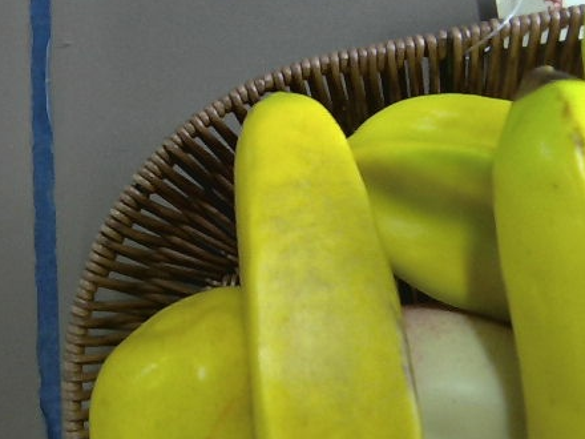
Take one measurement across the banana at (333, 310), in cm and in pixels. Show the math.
True size ≈ 3.7 cm
Endpoints: (248, 319), (399, 304)
Size in pixels = sqrt((399 - 248)^2 + (319 - 304)^2) = 152 px
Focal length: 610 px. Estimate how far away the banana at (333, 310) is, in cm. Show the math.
Depth = focal length * true size / size in pixels = 610 * 3.7 / 152 = 14.8 cm
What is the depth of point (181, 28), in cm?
26.7
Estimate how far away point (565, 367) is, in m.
0.134
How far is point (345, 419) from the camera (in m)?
0.138
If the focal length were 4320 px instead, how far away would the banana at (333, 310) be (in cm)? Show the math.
Depth = focal length * true size / size in pixels = 4320 * 3.7 / 152 = 105.2 cm
